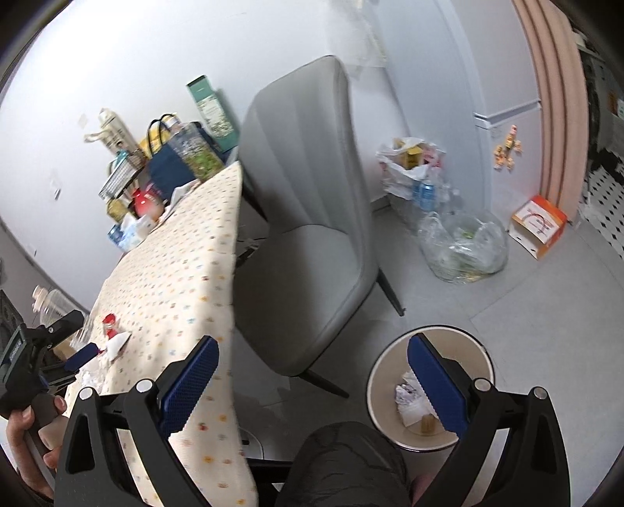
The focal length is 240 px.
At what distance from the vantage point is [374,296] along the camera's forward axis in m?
1.014

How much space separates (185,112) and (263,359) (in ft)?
3.339

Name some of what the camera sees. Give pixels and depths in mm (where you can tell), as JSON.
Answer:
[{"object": "grey chair", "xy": [304, 218], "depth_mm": 775}, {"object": "round bin", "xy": [372, 374], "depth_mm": 413}, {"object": "red wrapper", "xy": [109, 324], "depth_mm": 293}, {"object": "orange box", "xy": [540, 226]}]

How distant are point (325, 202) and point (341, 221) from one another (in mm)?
71

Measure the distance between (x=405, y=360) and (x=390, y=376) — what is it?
0.052m

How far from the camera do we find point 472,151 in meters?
0.649

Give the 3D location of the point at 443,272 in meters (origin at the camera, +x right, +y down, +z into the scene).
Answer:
(0.524, 0.021, 0.857)

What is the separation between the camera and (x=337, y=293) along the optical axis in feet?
1.820

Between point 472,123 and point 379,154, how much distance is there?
53.6cm

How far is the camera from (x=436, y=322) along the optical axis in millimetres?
807

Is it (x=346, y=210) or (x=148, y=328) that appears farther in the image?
(x=346, y=210)

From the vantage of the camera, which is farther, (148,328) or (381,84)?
(381,84)

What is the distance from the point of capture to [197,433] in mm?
153

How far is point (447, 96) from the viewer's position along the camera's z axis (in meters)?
0.569

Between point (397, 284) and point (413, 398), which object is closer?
point (413, 398)

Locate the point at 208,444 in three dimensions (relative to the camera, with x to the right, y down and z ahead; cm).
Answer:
(-9.0, 15.4, 15.1)

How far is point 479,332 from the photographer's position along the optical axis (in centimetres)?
69.0

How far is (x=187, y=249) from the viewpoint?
1.180 ft
